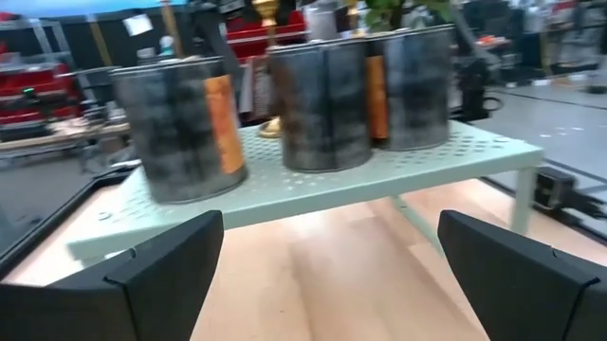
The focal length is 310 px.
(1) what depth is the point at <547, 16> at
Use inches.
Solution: 163.6
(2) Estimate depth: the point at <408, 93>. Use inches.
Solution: 9.3
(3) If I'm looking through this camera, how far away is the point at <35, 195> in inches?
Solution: 117.7
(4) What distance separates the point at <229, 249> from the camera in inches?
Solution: 16.4
